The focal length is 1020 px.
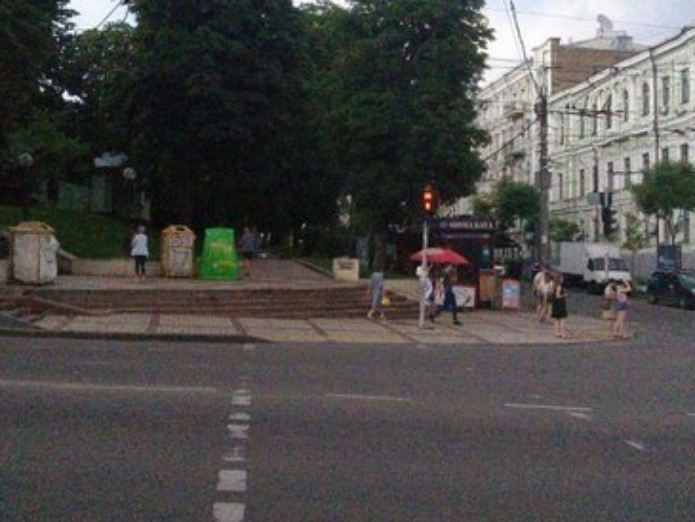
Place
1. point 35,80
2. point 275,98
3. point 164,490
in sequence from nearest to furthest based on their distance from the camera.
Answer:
point 164,490, point 35,80, point 275,98

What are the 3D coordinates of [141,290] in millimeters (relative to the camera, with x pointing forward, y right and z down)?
(26248, -5325, 759)

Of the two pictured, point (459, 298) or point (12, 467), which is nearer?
point (12, 467)

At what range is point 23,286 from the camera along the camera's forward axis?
84.5 feet

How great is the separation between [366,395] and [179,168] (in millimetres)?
24146

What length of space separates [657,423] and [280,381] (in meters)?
4.86

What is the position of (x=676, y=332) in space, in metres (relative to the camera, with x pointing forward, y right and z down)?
(29.40, 9.43, 2.03)

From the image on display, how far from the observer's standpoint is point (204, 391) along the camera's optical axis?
12.2m

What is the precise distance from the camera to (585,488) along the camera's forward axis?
7.79 m

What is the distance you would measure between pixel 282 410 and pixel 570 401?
4.15 meters

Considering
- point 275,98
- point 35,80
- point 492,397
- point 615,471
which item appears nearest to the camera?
point 615,471

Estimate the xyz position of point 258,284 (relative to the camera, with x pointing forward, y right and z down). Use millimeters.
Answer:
(30521, -2692, 708)

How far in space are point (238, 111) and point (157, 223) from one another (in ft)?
50.7

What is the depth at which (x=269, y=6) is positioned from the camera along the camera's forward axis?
35.5 meters

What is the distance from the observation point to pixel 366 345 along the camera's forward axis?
2106cm

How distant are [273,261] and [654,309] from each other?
16050mm

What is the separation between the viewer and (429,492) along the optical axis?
293 inches

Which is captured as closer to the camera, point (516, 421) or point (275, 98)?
point (516, 421)

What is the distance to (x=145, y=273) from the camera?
3231 cm

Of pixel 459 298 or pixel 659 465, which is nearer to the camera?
pixel 659 465

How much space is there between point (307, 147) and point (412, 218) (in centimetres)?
522

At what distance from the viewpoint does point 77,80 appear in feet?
136

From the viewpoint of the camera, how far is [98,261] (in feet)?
110
